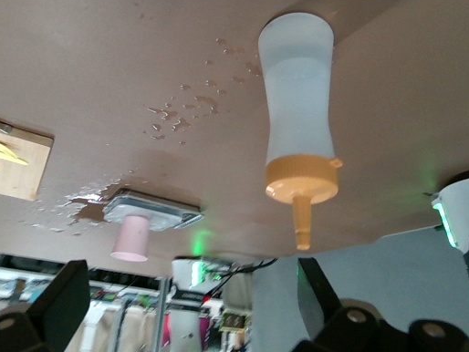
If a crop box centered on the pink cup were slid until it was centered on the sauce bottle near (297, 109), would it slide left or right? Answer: Right
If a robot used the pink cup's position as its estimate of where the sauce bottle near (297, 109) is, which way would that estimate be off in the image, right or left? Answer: Left
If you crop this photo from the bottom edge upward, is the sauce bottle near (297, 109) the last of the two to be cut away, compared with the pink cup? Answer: Yes
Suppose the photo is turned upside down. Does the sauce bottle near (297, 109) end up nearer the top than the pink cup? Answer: No
